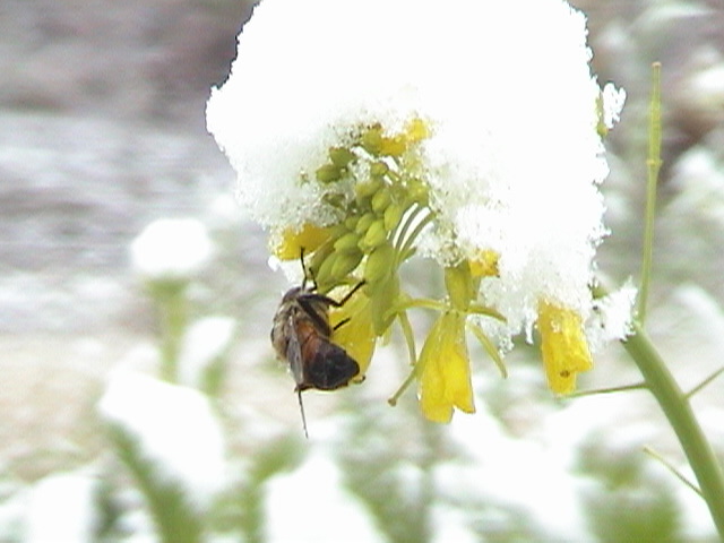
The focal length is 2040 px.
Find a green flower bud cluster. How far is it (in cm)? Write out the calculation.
Position in the image: (369, 215)
Edge pixels: (376, 330), (378, 125)
Size in the image = √((378 - 376)² + (330 - 125)²) = 205 px
Actual size ≈ 2.3 cm
Depth = focal length × actual size / size in the image = 2040 × 2.3 / 205 = 22.9 cm
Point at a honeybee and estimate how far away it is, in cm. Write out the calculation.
Position in the image: (312, 341)
Edge pixels: (301, 259), (308, 436)
Size in the image = √((308 - 301)² + (436 - 259)²) = 177 px
Actual size ≈ 2.2 cm
Depth = focal length × actual size / size in the image = 2040 × 2.2 / 177 = 25.4 cm
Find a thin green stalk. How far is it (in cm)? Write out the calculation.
Position in the image: (652, 187)
Edge pixels: (643, 320), (658, 62)
Size in the image = √((658 - 643)² + (320 - 62)²) = 258 px
Actual size ≈ 3.3 cm
Depth = focal length × actual size / size in the image = 2040 × 3.3 / 258 = 26.1 cm
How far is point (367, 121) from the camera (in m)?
0.227
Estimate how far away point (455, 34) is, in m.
0.231
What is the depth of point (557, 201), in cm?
23.0
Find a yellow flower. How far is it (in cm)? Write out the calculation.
Position in the image: (446, 370)
Edge pixels: (442, 421), (448, 311)
Size in the image = √((448 - 442)² + (421 - 311)²) = 110 px
Actual size ≈ 1.3 cm
Depth = focal length × actual size / size in the image = 2040 × 1.3 / 110 = 24.1 cm
